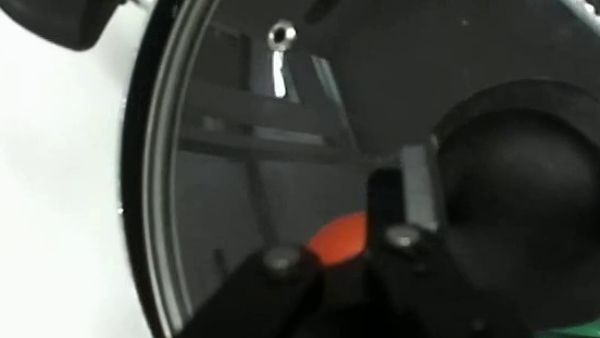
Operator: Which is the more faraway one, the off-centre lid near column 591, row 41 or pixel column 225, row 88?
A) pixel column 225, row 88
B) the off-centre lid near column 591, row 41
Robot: A)
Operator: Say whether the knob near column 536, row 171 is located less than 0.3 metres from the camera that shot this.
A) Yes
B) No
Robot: A)
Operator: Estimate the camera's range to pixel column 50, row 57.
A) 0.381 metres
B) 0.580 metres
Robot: A)
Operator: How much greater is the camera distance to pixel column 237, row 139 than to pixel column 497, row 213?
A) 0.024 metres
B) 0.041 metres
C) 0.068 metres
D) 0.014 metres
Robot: C)
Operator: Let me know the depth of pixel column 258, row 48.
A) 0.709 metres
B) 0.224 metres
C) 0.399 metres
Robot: B)
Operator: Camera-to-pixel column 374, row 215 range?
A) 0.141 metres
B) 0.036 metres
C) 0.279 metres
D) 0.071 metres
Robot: A)
